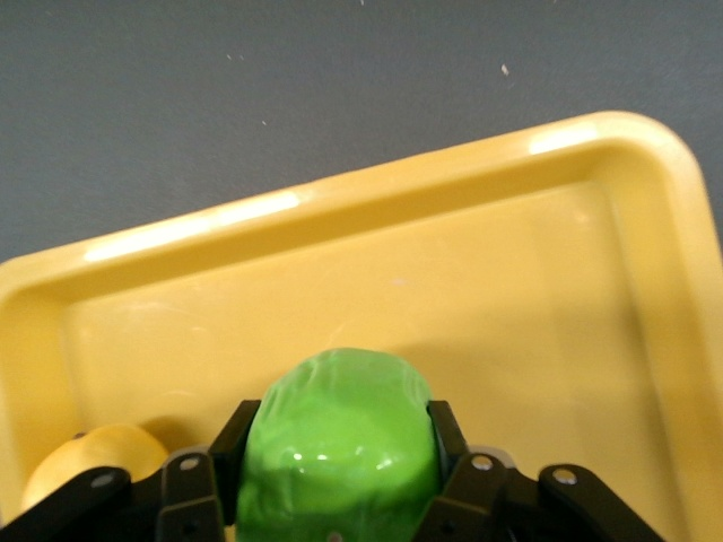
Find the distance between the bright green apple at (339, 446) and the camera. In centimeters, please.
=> 12.1 cm
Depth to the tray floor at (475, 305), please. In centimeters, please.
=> 21.1 cm
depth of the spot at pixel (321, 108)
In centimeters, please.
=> 21.9 cm
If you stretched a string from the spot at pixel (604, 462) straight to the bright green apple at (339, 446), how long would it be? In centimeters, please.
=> 15.3 cm
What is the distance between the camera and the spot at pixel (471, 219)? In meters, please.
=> 0.211 m
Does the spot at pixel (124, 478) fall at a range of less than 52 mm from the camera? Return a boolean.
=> False
